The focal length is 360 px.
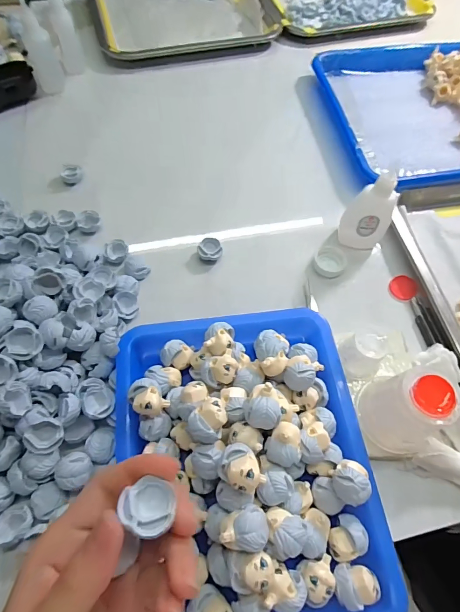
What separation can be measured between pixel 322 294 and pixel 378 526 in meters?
0.188

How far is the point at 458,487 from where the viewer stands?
0.877 feet

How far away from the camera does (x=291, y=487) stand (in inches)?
9.04

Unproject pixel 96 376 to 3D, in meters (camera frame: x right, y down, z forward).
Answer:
(-0.106, 0.056, 0.283)

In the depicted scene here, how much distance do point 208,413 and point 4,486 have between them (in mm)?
148

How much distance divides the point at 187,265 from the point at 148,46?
376 mm

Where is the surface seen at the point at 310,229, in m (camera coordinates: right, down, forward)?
(0.084, -0.080, 0.375)

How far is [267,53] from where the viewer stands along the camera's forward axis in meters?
0.515

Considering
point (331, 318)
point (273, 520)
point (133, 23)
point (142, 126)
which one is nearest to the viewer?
point (273, 520)

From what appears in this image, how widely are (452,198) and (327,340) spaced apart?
9.89 inches

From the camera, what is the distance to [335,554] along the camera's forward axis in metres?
0.234

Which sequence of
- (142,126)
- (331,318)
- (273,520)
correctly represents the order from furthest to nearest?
(142,126) > (331,318) > (273,520)

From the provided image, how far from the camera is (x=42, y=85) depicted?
0.456m

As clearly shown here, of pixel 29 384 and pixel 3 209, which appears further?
pixel 3 209

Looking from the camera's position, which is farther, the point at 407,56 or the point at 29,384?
the point at 407,56

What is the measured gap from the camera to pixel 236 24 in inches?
21.64

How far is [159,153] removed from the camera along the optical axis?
1.466ft

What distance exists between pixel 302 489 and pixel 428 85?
0.524 meters

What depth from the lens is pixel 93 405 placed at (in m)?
0.266

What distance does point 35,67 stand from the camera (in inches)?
17.48

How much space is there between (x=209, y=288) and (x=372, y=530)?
0.227 metres

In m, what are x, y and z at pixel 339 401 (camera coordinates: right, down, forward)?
(0.084, 0.073, 0.275)

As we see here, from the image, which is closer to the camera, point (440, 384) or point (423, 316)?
point (440, 384)
